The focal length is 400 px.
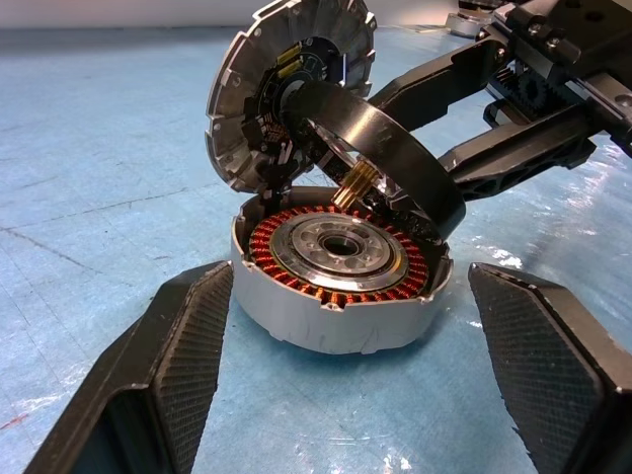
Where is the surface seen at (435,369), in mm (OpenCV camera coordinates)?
(50, 56, 168)

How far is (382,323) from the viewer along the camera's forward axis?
0.147 meters

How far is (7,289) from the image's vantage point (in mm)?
177

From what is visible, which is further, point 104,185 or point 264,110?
point 104,185

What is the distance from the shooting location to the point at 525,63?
15.2 cm

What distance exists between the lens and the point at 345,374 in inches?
6.30

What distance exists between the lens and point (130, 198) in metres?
0.247

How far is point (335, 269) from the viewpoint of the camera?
156 millimetres

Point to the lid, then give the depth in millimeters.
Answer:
(289, 83), 151 millimeters

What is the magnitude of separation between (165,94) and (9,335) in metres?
0.313

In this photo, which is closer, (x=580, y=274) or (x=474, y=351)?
(x=474, y=351)

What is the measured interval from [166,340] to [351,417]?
0.327ft

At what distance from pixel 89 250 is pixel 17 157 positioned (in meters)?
0.131

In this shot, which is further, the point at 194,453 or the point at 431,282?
the point at 431,282

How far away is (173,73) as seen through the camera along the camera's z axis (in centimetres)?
46.7

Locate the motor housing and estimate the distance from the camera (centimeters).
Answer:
[338,286], 15.0 centimeters

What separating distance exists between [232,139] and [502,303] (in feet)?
0.353

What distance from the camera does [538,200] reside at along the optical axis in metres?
0.318

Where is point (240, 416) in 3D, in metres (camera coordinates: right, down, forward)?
(-0.027, 0.064, 0.141)
